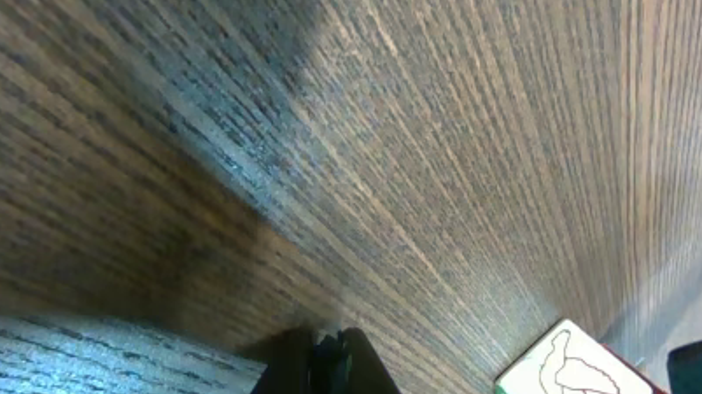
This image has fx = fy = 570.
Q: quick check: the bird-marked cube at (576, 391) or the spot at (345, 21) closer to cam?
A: The spot at (345, 21), it seems.
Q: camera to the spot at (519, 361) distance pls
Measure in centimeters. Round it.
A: 17 cm from the camera.
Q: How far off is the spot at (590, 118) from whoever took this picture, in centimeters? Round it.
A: 12 cm or so.
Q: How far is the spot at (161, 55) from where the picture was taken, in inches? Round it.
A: Roughly 2 in from the viewpoint.
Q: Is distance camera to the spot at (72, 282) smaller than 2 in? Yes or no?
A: no
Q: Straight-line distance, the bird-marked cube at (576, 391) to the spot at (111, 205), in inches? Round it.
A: About 6 in, straight-line.
